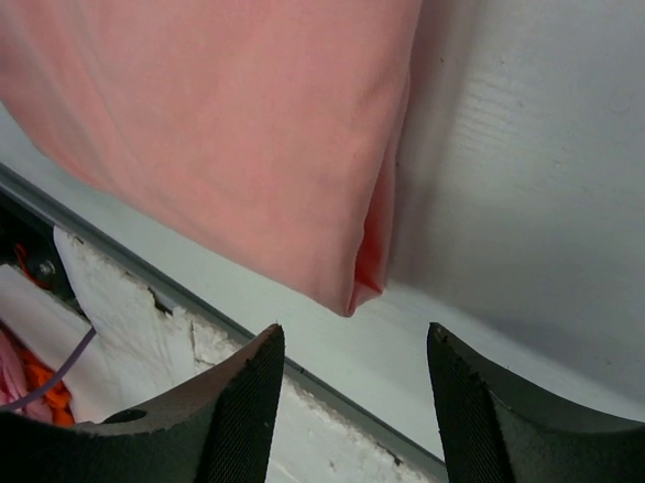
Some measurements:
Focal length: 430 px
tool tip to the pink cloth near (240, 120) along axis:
5.0 centimetres.
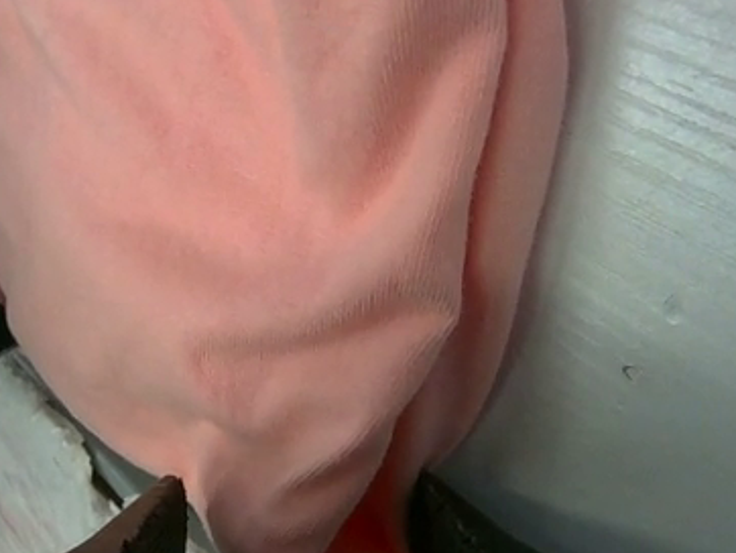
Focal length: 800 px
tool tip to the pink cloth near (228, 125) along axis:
2.4 centimetres.
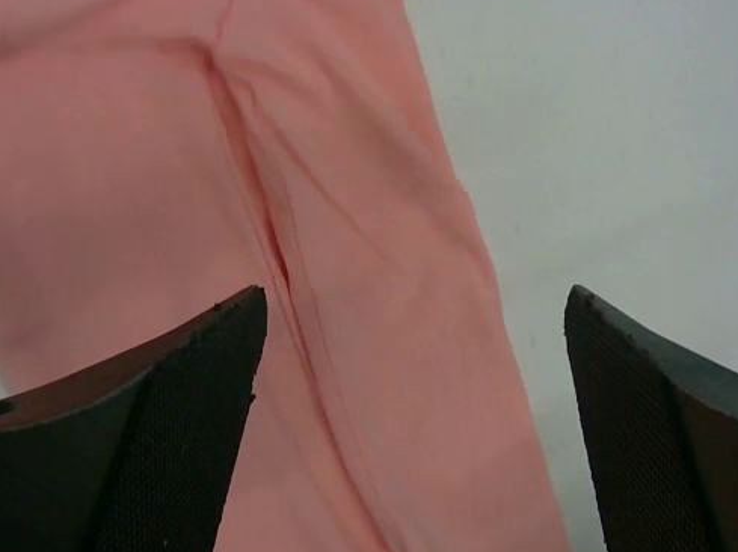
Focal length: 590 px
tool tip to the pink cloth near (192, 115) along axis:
12.1 centimetres.
